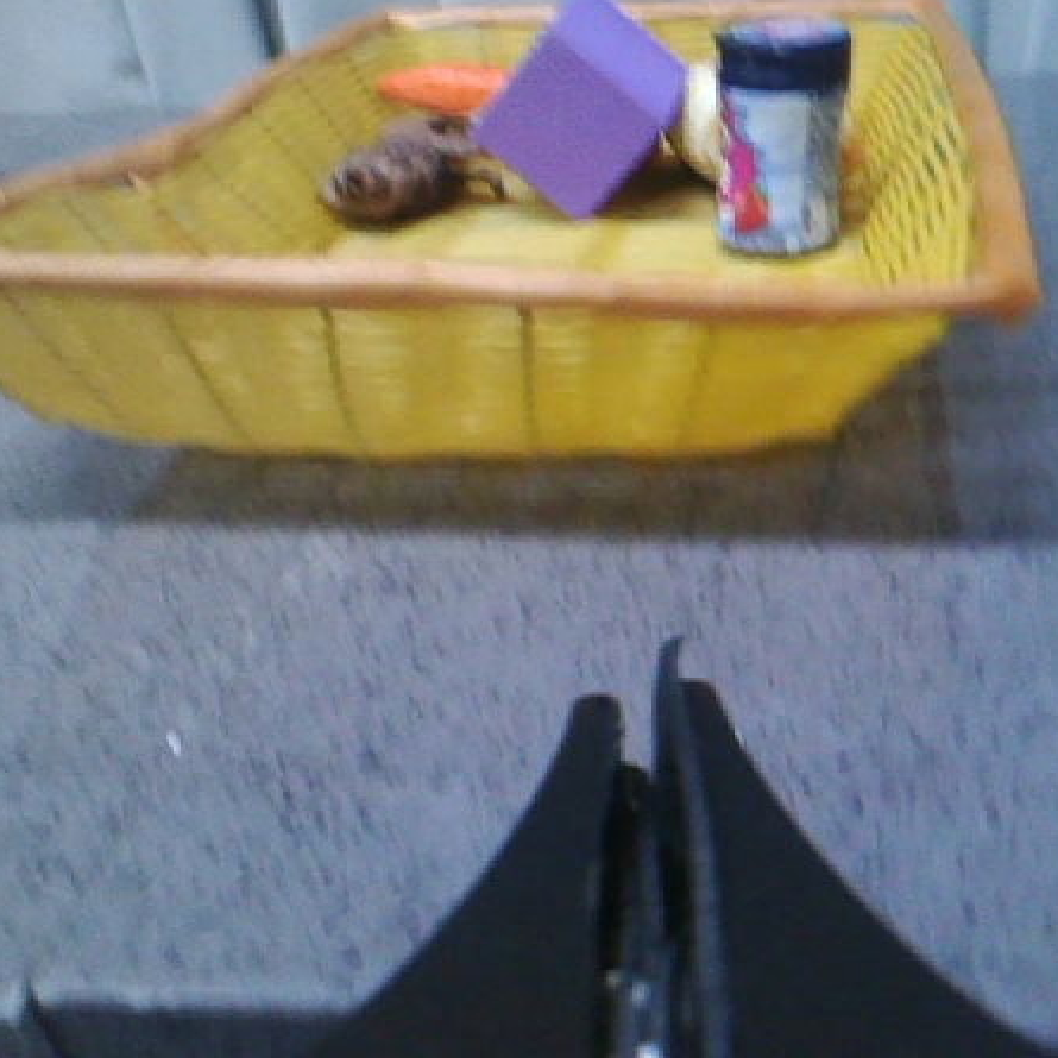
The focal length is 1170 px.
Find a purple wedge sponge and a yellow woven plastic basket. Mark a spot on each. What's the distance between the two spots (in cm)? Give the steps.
Purple wedge sponge: pixel (593, 96), depth ≈ 45.4 cm
Yellow woven plastic basket: pixel (165, 291), depth ≈ 26.1 cm
Gap across the image ≈ 13.7 cm
Depth gap = 45.4 - 26.1 = 19.3 cm
Total distance = √(gap across the image² + depth gap²) = √(13.7² + 19.3²) = 23.7 cm
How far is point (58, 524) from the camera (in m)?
0.320
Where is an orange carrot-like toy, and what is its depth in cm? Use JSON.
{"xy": [450, 89], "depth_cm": 54.0}
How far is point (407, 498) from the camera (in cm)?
32.1
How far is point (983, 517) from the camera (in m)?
0.297
